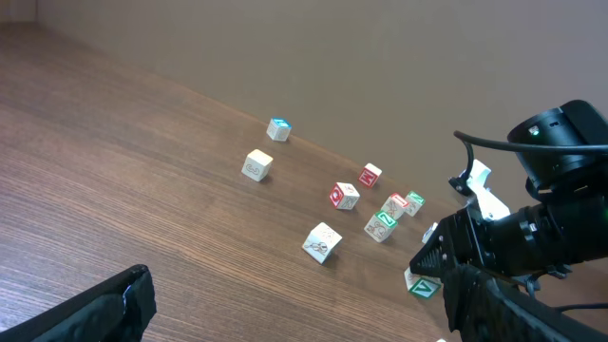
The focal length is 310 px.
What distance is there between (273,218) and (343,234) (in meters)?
0.101

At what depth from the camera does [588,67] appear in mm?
512

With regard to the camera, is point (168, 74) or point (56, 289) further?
point (168, 74)

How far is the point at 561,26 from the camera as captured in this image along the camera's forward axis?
0.489 m

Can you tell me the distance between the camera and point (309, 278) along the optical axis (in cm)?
32.6

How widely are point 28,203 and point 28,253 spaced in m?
0.056

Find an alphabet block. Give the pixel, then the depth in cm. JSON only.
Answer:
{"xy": [382, 225], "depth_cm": 43.1}

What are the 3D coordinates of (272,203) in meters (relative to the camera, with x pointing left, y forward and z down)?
(0.044, 0.409, 0.042)

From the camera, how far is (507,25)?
495 millimetres

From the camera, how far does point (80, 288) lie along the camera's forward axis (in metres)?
0.225

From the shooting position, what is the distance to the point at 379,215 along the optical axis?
438 millimetres

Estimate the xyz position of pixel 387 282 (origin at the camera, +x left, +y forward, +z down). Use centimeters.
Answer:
(-10.0, 37.4, 13.5)

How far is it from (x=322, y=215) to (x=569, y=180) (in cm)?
27.1

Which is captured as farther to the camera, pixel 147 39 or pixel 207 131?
pixel 147 39

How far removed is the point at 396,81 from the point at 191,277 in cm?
46.5

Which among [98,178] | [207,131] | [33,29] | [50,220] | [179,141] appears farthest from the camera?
[33,29]

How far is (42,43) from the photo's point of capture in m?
0.506

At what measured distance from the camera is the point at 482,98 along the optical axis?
0.551 m
